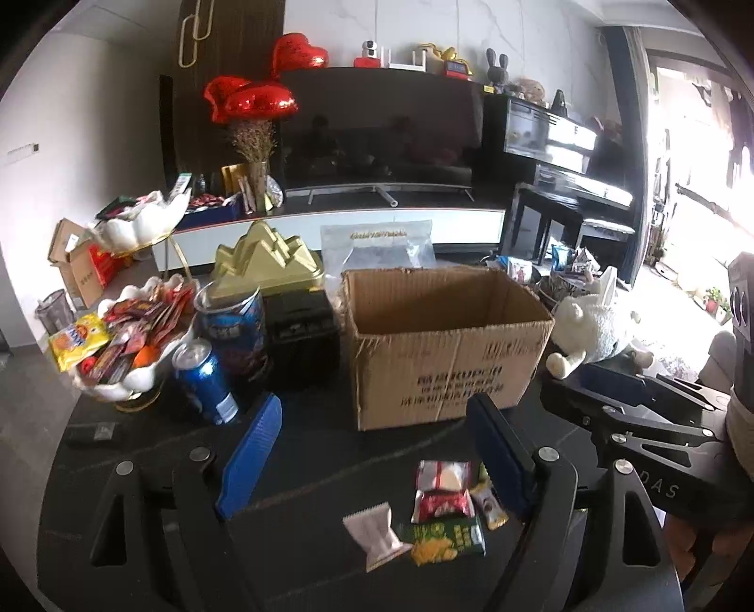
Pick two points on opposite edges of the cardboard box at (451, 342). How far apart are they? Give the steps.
Actual size ≈ 20.3 cm
Edges: (444, 268), (459, 417)
Apparent size = √((459 − 444)² + (417 − 268)²) = 150 px
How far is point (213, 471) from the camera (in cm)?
6.6
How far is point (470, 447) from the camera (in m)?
0.33
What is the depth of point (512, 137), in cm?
133.1
